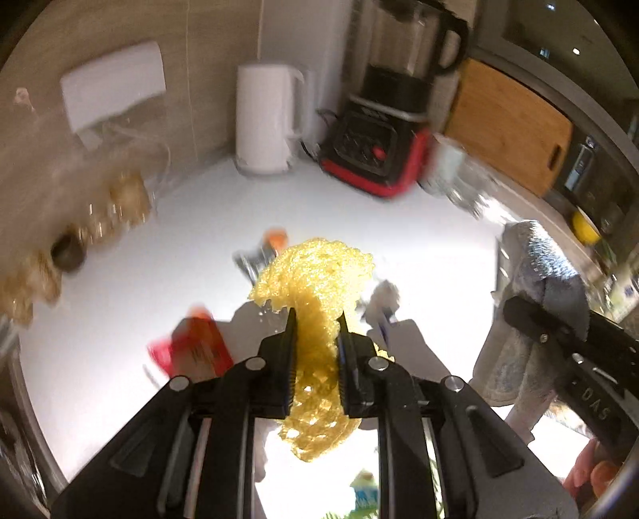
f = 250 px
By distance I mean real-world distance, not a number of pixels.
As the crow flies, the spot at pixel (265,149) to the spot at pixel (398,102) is 29 cm.
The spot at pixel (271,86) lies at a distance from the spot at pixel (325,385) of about 47 cm.
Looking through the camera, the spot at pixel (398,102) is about 39 cm away.
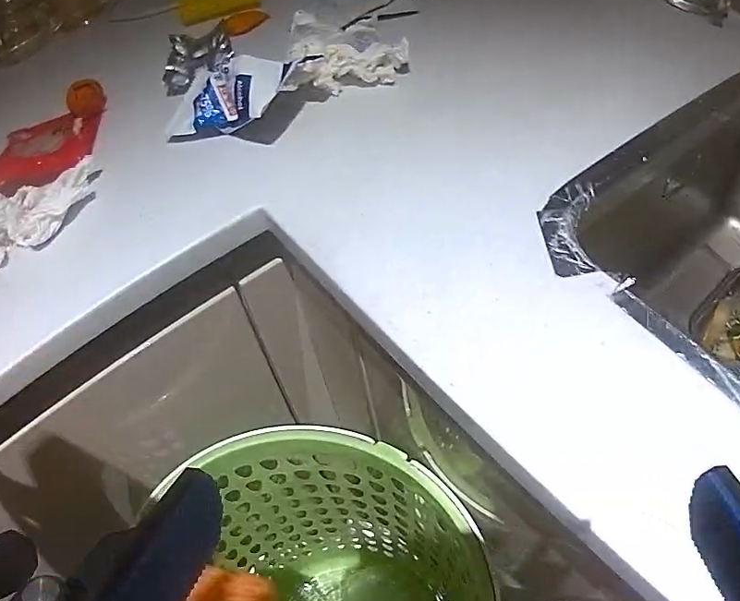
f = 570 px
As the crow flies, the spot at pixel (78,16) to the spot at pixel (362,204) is 57 cm.
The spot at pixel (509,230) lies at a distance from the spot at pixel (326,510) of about 32 cm.
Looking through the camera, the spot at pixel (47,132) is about 42 cm away.
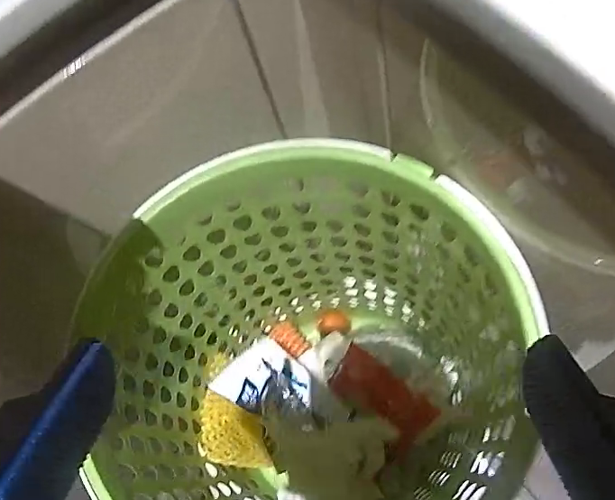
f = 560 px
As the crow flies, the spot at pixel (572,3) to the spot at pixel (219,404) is 40 cm.
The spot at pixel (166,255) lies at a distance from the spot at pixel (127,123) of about 9 cm.
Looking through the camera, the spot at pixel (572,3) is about 15 cm away.
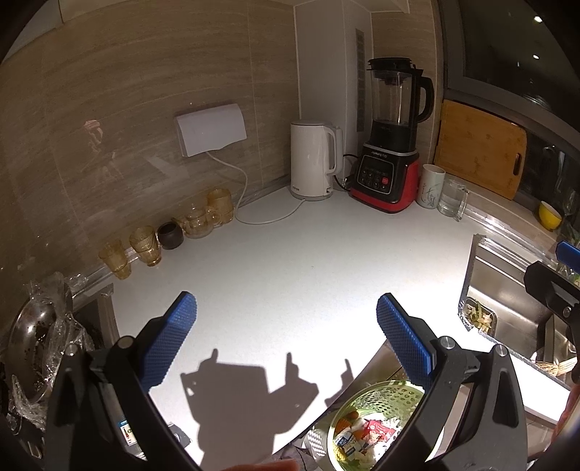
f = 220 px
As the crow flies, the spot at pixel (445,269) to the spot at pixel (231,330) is 50 cm.
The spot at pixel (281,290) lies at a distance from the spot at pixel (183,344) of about 22 cm.
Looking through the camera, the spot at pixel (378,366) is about 29 cm away.
